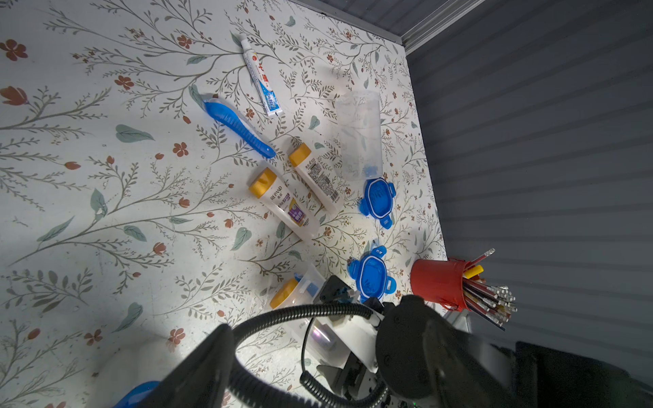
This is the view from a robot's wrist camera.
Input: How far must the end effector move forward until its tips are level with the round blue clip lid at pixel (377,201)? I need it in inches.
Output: Approx. 14.8in.
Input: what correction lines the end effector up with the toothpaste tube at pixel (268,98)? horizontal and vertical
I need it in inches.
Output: Left: 3.3in; up: 2.6in.
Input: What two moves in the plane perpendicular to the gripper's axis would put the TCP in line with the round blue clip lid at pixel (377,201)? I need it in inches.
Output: Right: 4.4in; down: 5.1in.
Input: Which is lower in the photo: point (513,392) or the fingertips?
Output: Point (513,392).
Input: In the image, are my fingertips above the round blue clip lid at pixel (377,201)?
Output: No.
